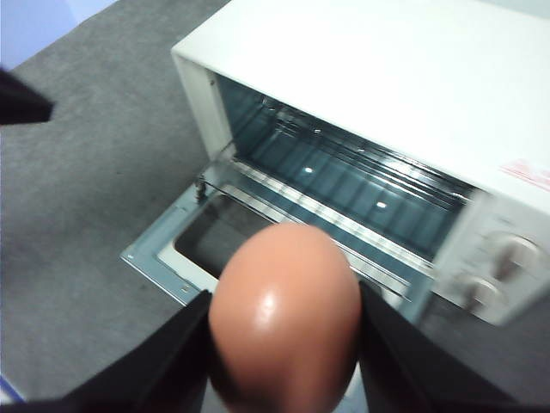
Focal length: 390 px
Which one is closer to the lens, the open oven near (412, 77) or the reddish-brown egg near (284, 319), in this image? The reddish-brown egg.
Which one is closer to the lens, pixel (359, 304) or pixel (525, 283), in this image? Pixel (359, 304).
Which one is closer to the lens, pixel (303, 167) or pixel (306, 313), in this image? Pixel (306, 313).
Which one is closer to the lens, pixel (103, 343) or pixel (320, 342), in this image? Pixel (320, 342).
